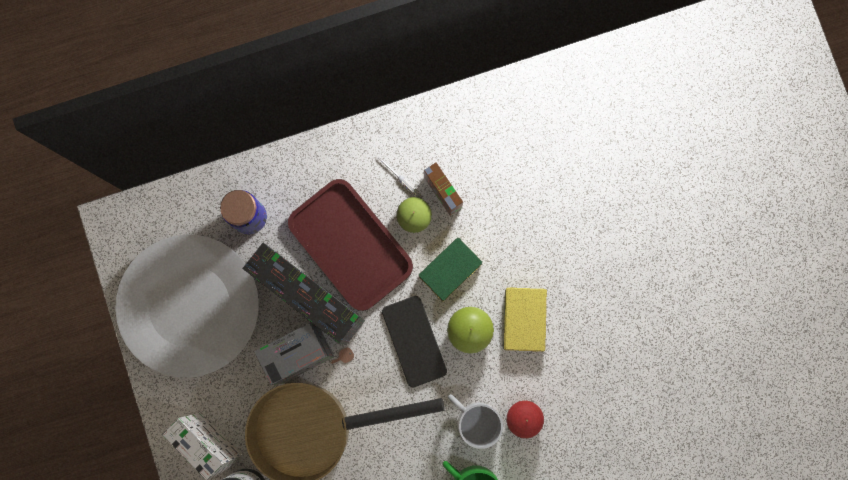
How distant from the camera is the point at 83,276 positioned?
2814 millimetres

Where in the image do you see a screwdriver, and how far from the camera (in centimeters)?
(404, 181), 198.0 centimeters

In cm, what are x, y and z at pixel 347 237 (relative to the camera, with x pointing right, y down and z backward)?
(-13.6, -0.4, -197.7)

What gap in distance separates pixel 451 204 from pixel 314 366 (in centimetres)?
36.7

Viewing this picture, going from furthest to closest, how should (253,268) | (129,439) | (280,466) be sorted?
(129,439) → (280,466) → (253,268)

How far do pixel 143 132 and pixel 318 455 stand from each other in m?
0.679

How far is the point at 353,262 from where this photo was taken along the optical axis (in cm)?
197.2

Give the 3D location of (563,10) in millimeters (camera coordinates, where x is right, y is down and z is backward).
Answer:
(276, -454, -2191)

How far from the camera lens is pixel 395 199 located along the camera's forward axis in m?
1.988

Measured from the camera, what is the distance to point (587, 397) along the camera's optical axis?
1.949m

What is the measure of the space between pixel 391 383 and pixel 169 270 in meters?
0.442

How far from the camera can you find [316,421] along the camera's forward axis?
76.39 inches

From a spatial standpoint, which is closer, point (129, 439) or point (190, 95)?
point (190, 95)

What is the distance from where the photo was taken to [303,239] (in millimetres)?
1976

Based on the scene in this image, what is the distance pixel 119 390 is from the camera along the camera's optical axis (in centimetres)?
278.3

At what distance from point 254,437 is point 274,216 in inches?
15.37

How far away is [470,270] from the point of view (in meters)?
1.942

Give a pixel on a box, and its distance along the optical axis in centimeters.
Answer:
(202,445), 175.3 centimeters
